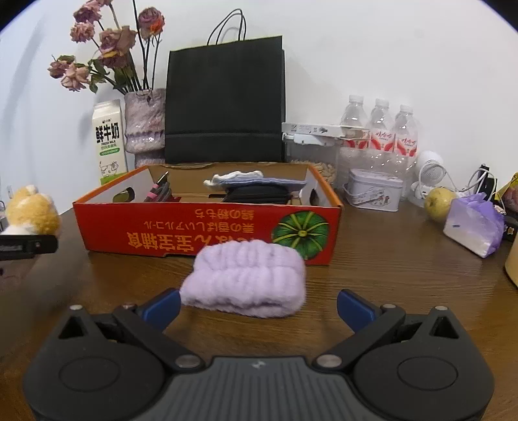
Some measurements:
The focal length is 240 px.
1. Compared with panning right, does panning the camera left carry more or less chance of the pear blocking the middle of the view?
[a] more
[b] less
[b]
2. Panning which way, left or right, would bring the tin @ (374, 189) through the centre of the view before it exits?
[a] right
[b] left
[a]
